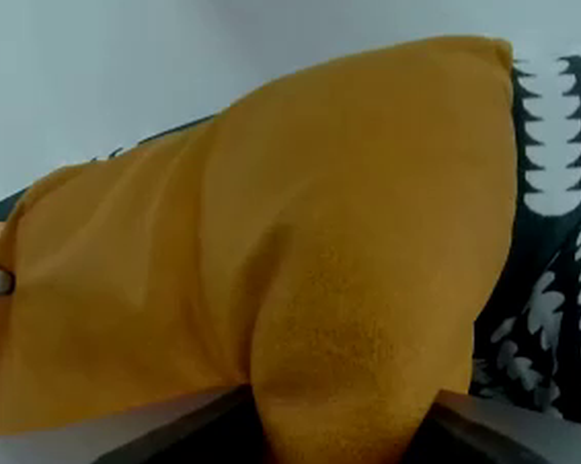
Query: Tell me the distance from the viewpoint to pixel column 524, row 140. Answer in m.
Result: approximately 0.179 metres
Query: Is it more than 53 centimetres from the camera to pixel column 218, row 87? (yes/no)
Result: no
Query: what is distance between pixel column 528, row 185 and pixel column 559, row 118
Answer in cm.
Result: approximately 5.6 centimetres
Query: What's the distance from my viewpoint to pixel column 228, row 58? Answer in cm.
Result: approximately 30.0 centimetres
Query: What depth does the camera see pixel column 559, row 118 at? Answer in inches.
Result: approximately 6.5 inches
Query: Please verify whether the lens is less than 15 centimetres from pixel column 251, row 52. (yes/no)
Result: no
